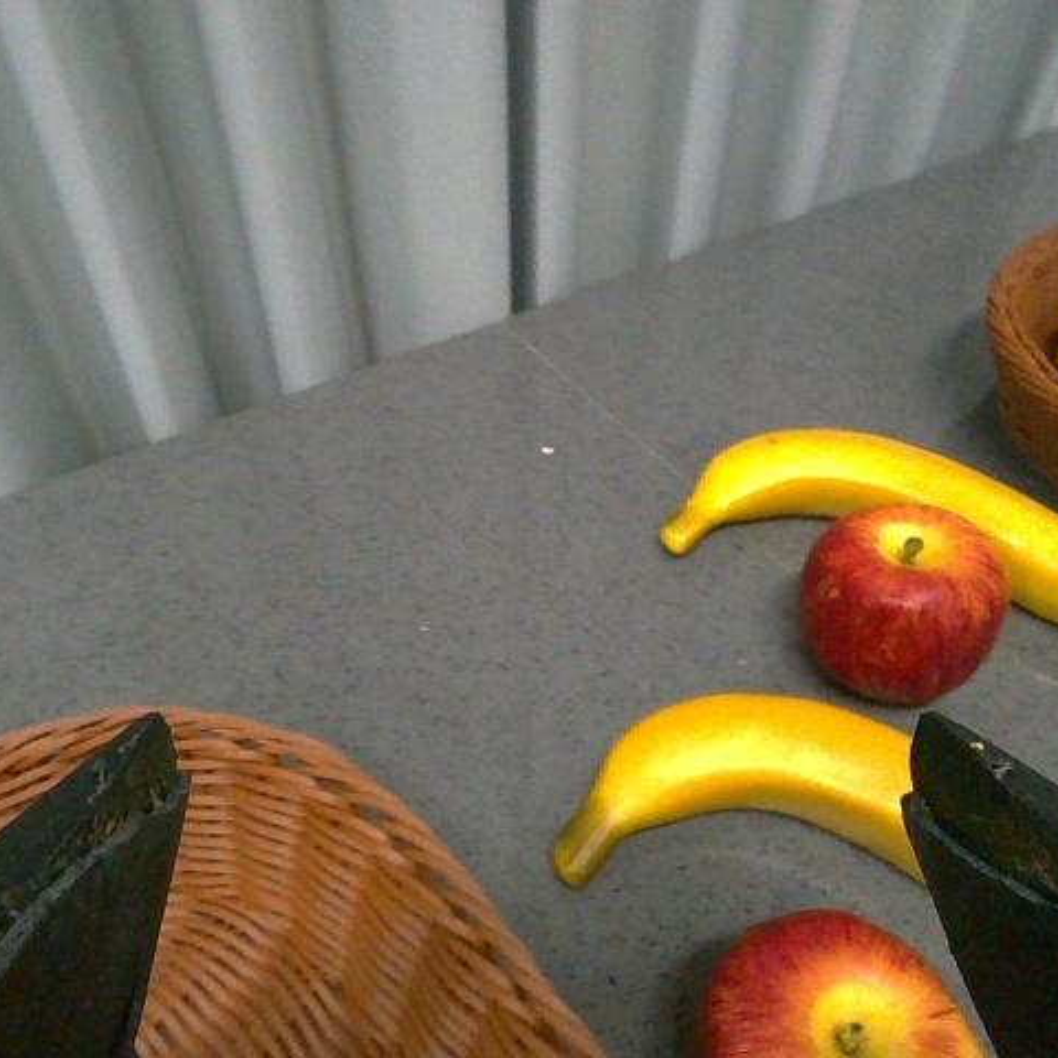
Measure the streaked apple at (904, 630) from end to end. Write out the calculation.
Physical size ≈ 7.5 cm
Edge pixels: (904, 503), (904, 704)
Apparent size = 704 - 503 = 201 px
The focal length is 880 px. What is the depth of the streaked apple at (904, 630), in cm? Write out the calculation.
Depth = focal length · physical size / apparent size = 880 · 7.5 / 201 = 32.8 cm
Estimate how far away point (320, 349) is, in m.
0.54
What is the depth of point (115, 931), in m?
0.09
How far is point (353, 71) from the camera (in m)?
0.47
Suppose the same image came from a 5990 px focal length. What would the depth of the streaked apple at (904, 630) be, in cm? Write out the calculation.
Depth = focal length · physical size / apparent size = 5990 · 7.5 / 201 = 223.5 cm
